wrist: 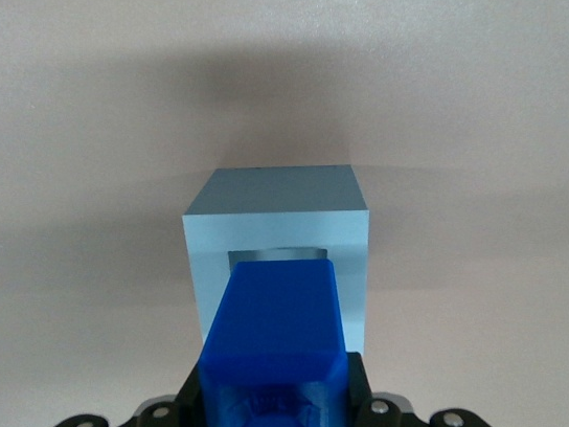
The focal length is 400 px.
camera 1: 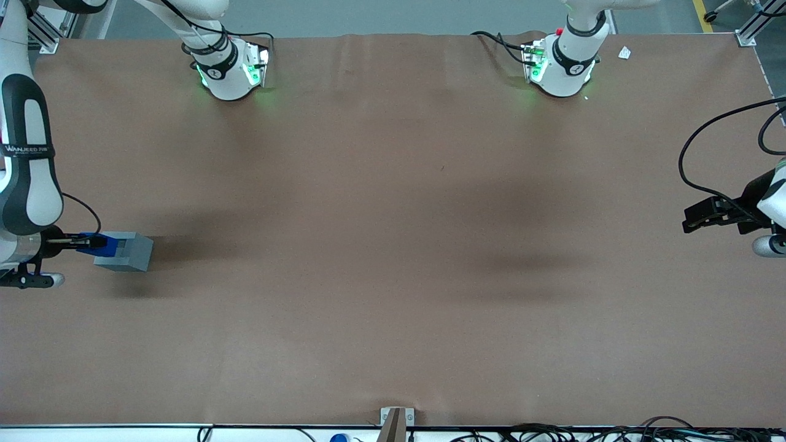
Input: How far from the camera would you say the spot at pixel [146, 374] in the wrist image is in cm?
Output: 33.9 centimeters
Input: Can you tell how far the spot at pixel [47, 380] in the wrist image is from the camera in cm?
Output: 34.6 centimeters
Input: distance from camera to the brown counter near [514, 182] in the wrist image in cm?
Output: 26.4 centimeters
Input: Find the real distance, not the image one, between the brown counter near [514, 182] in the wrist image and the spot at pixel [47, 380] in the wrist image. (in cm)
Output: 39.9 centimeters
